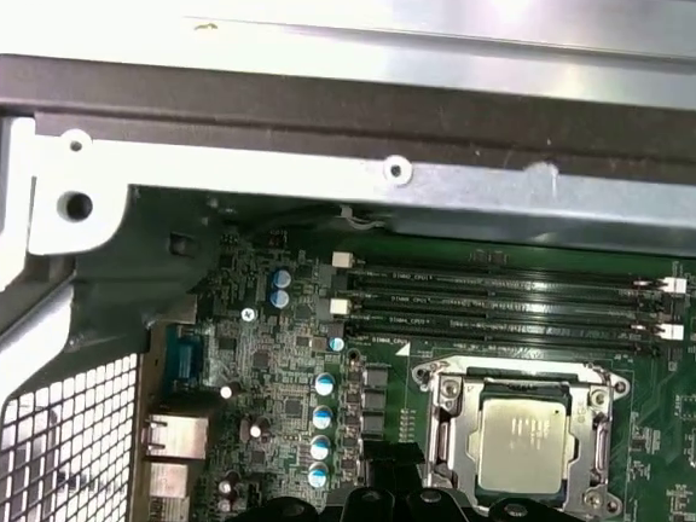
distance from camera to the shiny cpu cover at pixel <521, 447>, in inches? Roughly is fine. 8 inches
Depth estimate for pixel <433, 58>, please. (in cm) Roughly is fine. 25 centimetres
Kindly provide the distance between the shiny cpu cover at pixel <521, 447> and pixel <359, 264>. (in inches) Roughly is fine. 4 inches
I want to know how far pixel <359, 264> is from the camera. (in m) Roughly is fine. 0.22 metres
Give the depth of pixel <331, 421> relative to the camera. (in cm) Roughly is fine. 22 centimetres
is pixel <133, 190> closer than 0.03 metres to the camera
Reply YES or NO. NO
